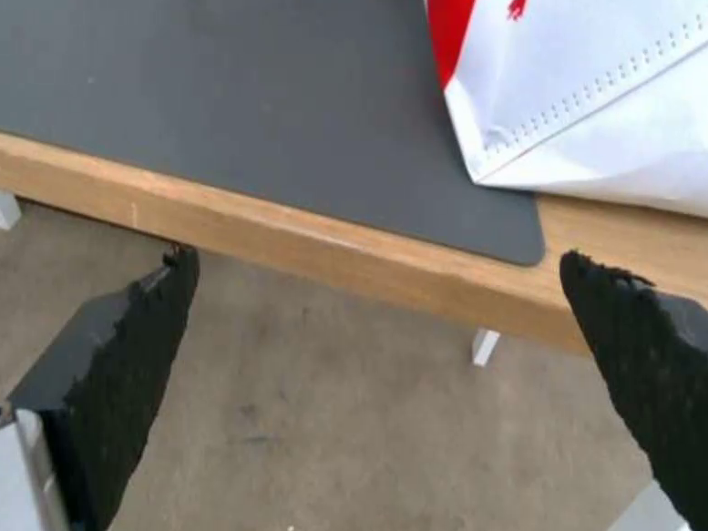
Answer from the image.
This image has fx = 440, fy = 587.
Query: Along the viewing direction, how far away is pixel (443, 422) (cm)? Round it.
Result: 103cm from the camera.
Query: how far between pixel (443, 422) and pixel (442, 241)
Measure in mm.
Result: roughly 887mm
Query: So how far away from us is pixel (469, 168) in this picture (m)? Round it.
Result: Depth: 0.23m.
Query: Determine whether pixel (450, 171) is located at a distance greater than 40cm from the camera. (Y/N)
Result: N
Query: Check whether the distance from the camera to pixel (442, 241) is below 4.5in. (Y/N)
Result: N
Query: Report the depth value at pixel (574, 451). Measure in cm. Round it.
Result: Around 105cm.
